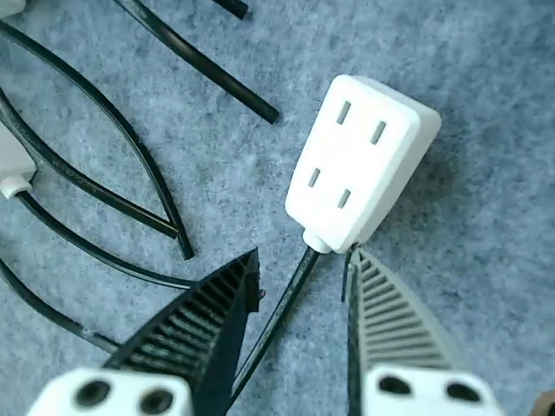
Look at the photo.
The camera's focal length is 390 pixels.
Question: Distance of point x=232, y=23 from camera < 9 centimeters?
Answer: Nope

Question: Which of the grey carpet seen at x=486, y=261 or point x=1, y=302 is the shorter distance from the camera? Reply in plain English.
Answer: The closer one is the grey carpet seen at x=486, y=261.

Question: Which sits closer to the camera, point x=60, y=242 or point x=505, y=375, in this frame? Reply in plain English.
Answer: That's point x=505, y=375.

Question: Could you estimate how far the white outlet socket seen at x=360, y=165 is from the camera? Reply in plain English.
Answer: 11.1 centimeters, roughly.

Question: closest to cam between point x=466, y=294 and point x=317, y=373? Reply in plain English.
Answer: Point x=466, y=294, by the look of it.

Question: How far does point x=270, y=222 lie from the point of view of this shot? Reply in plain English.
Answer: Somewhere near 14.9 centimeters.

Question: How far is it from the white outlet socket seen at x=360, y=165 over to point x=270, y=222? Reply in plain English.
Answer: Around 4.9 centimeters, point to point.

